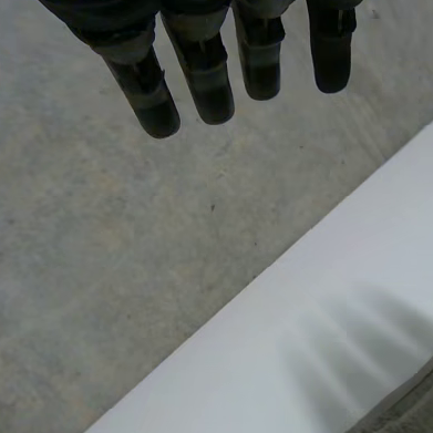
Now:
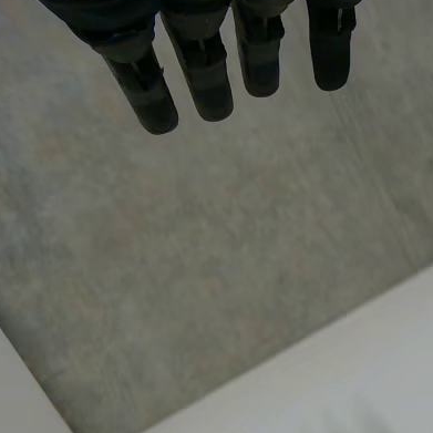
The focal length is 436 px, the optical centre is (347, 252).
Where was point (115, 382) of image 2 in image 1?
[28, 383]
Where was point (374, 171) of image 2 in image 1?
[305, 38]
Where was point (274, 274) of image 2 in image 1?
[202, 201]
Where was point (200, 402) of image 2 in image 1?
[150, 378]
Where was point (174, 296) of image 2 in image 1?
[73, 257]
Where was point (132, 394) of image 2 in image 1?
[56, 391]
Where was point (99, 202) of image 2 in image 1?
out of view
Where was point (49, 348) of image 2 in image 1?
out of view
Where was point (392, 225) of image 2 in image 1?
[341, 109]
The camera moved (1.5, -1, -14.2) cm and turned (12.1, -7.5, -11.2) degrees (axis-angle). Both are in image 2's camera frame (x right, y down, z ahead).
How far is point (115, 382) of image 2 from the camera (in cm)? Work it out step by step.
Same point in image 1: (28, 383)
Lens distortion: too large to triangulate
Estimated depth ≈ 63.0 cm
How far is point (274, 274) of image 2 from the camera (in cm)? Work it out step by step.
Same point in image 1: (202, 201)
Lens distortion: small
Without the rotation = (202, 201) rotated by (-12.1, 7.5, 11.2) degrees = (267, 272)
Shift in x = 267 - 274 = -7 px, too small to triangulate
Estimated depth ≈ 67.0 cm
